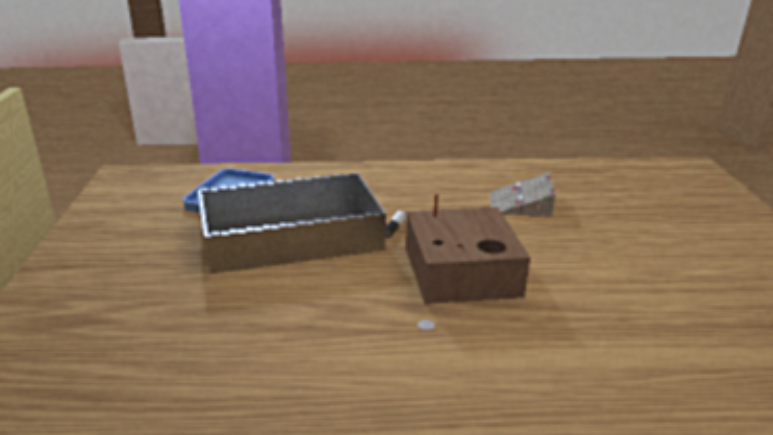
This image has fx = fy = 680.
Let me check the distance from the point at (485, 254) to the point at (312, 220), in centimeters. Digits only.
32.5
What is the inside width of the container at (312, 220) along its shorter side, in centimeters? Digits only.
15.0
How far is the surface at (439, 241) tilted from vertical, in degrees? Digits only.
90
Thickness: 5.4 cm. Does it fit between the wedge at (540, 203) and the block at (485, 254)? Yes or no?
yes
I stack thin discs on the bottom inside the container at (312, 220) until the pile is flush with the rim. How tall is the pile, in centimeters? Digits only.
5.9
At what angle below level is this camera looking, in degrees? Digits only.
26
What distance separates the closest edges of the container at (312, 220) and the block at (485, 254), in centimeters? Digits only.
3.0
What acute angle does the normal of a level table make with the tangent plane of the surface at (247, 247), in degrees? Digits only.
0
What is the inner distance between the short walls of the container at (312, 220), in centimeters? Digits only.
25.1
